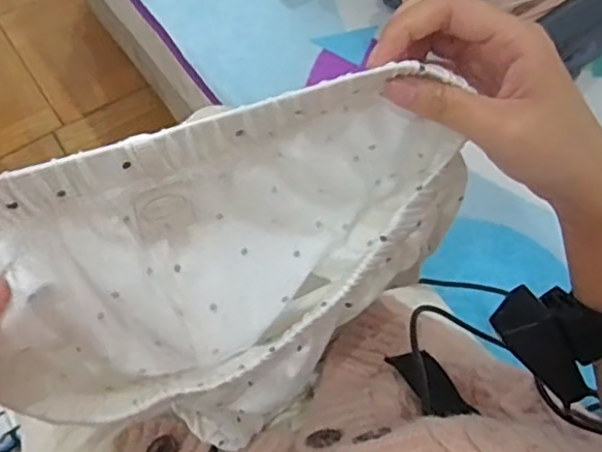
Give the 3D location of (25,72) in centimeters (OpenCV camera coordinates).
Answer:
(-57.3, -33.0, 148.1)

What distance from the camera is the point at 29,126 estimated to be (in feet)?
4.575

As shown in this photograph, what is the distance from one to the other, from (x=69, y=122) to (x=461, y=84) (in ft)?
4.039

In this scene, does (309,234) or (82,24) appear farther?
(82,24)

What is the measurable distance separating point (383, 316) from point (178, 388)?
0.222 metres

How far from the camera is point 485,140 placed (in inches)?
11.01

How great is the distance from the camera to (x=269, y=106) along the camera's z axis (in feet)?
0.874

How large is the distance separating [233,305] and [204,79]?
21.43 inches

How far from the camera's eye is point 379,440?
1.050 feet

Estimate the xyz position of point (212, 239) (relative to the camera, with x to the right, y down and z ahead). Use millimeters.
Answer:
(-39, 6, 321)

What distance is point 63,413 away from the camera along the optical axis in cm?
33.1

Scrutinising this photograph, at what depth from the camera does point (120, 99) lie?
140.0cm

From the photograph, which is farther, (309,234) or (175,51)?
(175,51)

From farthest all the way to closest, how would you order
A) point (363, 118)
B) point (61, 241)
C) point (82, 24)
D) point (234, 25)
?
point (82, 24)
point (234, 25)
point (363, 118)
point (61, 241)

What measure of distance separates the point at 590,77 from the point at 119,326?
65.1cm

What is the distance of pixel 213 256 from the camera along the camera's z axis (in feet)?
1.061

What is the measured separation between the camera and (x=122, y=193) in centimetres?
26.9

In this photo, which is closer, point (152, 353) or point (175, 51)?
point (152, 353)

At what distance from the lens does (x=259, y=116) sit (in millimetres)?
269

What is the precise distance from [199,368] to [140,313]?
43mm

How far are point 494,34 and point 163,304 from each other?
0.189 meters

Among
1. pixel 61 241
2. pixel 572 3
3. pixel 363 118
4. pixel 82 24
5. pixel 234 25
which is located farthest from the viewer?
pixel 82 24

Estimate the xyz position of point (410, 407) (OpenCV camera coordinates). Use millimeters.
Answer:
(71, 113, 420)
